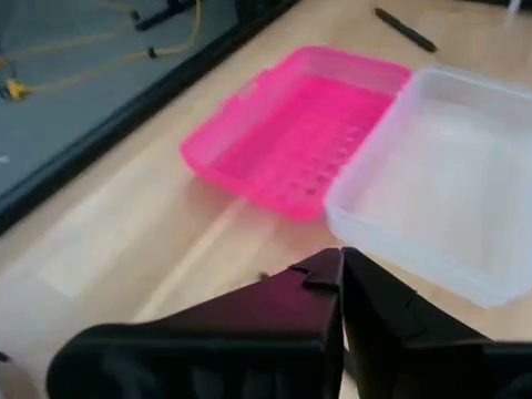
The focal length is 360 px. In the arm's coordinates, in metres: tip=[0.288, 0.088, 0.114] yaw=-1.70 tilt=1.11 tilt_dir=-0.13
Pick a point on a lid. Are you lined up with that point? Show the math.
Lid: pixel (294, 137)
Spot straight below the gripper: (316, 390)
Offset right in the image ≈ -0.014 m
Offset up in the image ≈ 0.218 m
Image right, in the arm's axes = (cos(yaw), sin(yaw)) = (cos(-1.70), sin(-1.70)) = (-0.129, -0.992)
Image up, in the arm's axes = (-sin(yaw), cos(yaw)) = (0.992, -0.129)
Move = offset right × image right + offset up × image up = -0.014 × (-0.129, -0.992) + 0.218 × (0.992, -0.129) = (0.218, -0.014) m
New position = tip + move = (0.288, 0.088) + (0.218, -0.014) = (0.506, 0.074) m
Length of the move = √(0.218² + (-0.014)²) = 0.218 m
Lined up (within 0.02 m)? 0.218 ≥ 0.02, so no
